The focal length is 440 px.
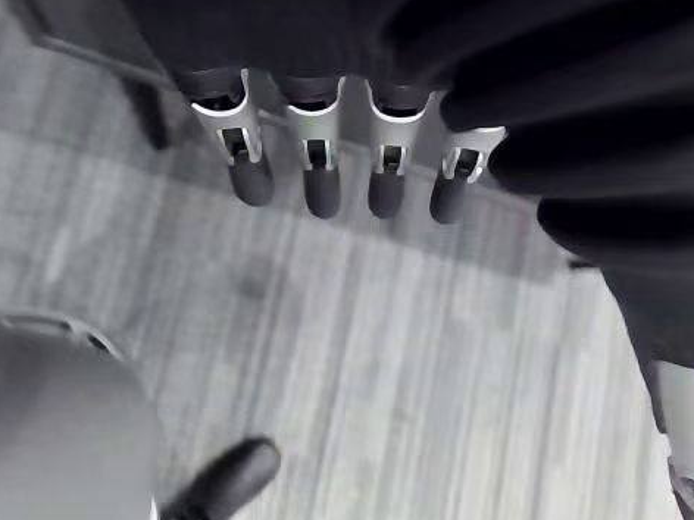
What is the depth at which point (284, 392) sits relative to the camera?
2.019 ft

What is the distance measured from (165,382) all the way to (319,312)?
0.741ft

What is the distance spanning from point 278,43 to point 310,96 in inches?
1.32

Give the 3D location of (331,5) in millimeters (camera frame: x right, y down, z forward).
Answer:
(-3, -43, 80)

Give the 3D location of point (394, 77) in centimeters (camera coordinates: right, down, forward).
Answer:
(0.9, -3.4, 8.8)

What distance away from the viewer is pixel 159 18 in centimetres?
9.5

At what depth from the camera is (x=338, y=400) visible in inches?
25.06

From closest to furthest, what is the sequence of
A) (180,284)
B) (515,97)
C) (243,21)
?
(515,97)
(243,21)
(180,284)

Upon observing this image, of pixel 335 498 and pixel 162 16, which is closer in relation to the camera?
pixel 162 16

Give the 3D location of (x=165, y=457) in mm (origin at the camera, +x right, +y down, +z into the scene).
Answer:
(-235, 255, 559)

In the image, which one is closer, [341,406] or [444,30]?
[444,30]

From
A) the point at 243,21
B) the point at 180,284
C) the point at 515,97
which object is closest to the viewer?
the point at 515,97

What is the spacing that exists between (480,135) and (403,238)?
22.09 inches

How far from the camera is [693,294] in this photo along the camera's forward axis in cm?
8.8

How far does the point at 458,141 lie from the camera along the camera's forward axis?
0.149 metres

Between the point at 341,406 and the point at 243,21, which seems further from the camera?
the point at 341,406

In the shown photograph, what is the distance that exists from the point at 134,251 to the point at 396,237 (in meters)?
0.368

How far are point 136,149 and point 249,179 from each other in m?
0.502

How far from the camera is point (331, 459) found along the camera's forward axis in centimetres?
62.0

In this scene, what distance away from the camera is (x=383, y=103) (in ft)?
0.455

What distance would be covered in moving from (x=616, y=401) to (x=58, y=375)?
88.7 centimetres

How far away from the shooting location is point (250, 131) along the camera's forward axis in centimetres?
14.9

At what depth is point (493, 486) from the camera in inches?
26.56
